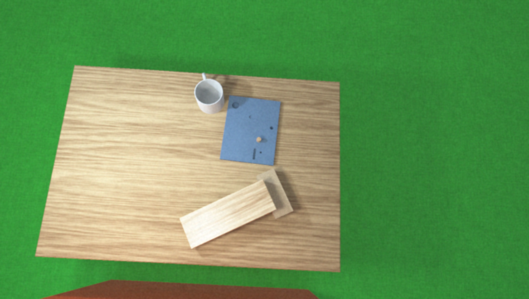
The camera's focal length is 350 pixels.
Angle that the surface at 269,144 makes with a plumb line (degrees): 90
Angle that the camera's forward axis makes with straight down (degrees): 15
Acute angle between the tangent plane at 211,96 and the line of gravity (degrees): 90
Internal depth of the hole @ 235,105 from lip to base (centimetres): 0.8
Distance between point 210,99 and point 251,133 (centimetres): 16.6
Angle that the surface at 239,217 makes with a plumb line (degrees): 82
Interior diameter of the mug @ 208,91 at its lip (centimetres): 7.6
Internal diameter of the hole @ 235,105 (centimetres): 2.1
